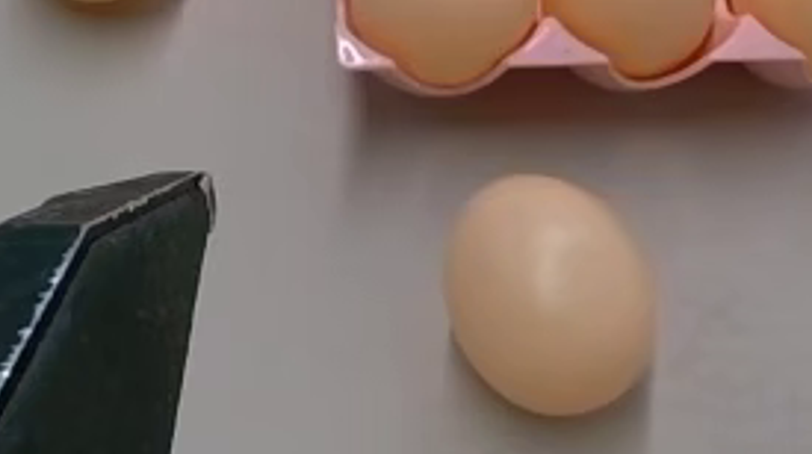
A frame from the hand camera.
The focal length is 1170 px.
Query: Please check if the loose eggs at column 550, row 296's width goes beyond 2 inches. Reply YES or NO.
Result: NO.
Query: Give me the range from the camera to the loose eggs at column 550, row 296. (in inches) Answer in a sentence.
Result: In this image, the depth of the loose eggs at column 550, row 296 is roughly 8.2 inches.
